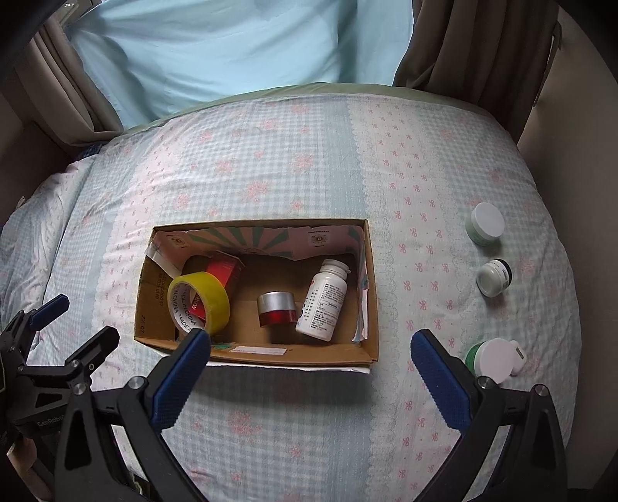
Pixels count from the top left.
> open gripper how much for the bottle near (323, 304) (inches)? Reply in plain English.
The real width of the bottle near (323, 304) is roughly 1.9 inches.
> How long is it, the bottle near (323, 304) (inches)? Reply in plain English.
Based on the photo, the length of the bottle near (323, 304) is estimated at 4.2 inches.
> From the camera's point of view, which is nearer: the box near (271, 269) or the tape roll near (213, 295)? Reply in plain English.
Of the box near (271, 269) and the tape roll near (213, 295), the shallower in depth is the tape roll.
